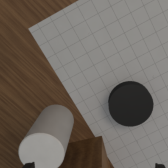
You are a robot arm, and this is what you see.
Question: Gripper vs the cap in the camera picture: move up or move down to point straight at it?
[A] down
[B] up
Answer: [B] up

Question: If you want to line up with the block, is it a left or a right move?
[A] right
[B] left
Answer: [B] left

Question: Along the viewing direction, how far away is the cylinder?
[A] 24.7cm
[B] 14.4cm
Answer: [B] 14.4cm

